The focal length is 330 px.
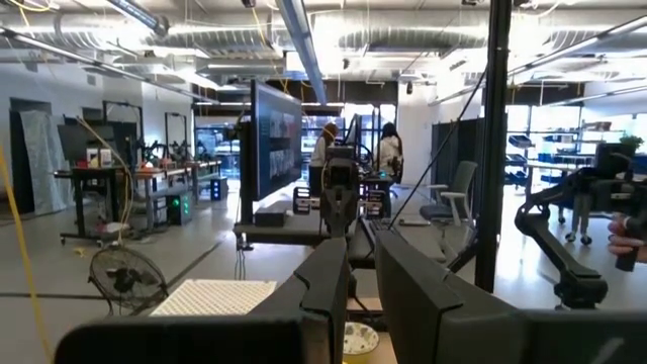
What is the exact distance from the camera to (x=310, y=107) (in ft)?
17.366

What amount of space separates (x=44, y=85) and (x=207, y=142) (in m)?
2.430

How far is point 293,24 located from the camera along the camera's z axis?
348.3cm

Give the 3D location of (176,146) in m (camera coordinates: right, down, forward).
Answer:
(-2.304, -0.607, 5.020)

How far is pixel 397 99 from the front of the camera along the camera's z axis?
5.219 m

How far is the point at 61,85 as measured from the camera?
497.1 centimetres

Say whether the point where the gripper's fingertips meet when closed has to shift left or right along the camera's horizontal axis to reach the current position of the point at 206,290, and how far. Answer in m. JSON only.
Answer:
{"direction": "left", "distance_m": 0.269}

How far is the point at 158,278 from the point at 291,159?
1.473 meters

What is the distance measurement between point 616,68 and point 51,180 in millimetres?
8150

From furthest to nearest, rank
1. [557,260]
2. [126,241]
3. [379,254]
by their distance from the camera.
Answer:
[126,241], [557,260], [379,254]

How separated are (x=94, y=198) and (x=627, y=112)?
281.54 inches

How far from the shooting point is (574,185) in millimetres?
758

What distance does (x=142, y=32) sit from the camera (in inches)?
156.89

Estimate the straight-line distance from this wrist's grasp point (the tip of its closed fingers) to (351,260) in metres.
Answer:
1.068

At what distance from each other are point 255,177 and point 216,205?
4.641m

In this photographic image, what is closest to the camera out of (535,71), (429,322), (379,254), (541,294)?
(429,322)

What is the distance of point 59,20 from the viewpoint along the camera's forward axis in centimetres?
390.4

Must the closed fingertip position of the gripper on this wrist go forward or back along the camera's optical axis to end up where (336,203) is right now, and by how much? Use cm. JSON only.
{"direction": "forward", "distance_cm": 51.5}

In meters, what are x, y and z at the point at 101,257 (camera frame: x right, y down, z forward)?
(-1.528, 0.488, 2.207)

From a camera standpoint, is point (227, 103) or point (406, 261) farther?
point (227, 103)

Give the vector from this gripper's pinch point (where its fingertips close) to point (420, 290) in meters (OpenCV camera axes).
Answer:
(0.009, 0.003, -0.042)

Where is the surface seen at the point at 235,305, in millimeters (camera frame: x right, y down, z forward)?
(-181, 239, 649)

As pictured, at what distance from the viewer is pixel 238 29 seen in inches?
155.77

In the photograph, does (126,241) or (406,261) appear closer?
(406,261)

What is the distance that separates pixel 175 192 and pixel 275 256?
2.075 metres

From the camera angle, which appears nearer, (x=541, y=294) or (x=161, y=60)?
(x=541, y=294)

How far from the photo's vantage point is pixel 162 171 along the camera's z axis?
14.203 feet
